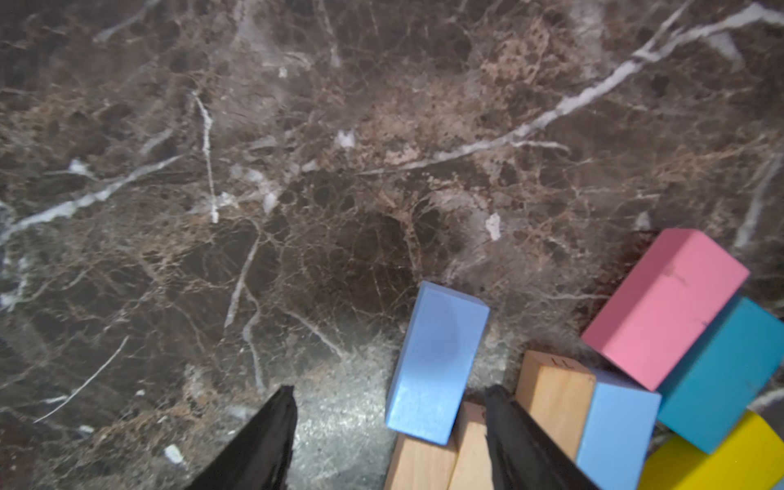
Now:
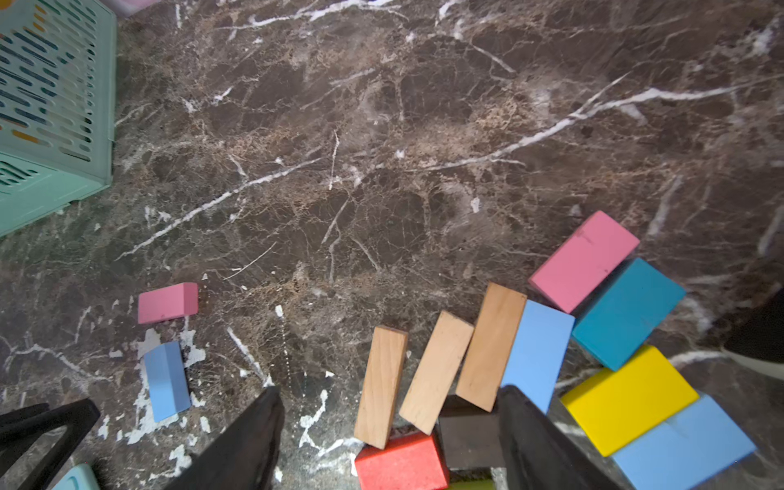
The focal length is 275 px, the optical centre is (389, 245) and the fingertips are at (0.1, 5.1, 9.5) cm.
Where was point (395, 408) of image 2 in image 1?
out of view
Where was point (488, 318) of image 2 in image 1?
[543, 417]
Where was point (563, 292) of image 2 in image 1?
[645, 362]
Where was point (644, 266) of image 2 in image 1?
[752, 309]
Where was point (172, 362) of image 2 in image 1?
out of view
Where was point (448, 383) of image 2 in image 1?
out of view
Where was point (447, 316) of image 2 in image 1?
[475, 417]
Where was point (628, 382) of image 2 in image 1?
[726, 467]
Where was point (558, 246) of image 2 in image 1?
[623, 282]
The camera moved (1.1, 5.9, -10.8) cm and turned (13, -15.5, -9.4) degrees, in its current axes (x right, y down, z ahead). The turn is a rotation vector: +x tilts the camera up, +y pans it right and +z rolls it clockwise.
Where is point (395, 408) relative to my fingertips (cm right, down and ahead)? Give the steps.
In image 1: out of view, so can't triangulate
Depth ≈ 20.8 cm
Right of the camera ≈ 0.5 cm
Down from the camera ≈ 11.5 cm
Offset = (right, down, depth) - fingertips = (0.5, 11.5, 20.8) - (0.1, 5.1, 9.5) = (0.4, 6.4, 11.3) cm
If I closed now, would that point be between the fingertips? no
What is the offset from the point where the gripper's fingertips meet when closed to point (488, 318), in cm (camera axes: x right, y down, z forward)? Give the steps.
In image 1: (543, 417)
Lens distortion: small
With the camera's turn undone = (543, 417) rotated by (-13, 15.5, 9.4) degrees = (665, 630)
Disparity in y = 630 - 318 = 312 px
Pixels from centre = 630 - 245 = 385 px
Depth = (focal length × move down - pixels from centre × move ahead) / disparity = (275 × 5.9 - 385 × (-10.8)) / 312 = (1622.5 - (-4158)) / 312 = 5780.5 / 312 = 18.5 cm
Right of the camera ≈ 6.7 cm
Down from the camera ≈ 4.6 cm
Offset = (right, down, depth) - fingertips = (6.7, 4.6, 18.5) - (0.1, 5.1, 9.5) = (6.6, -0.5, 9.0) cm
If I closed now, would that point be between the fingertips? no
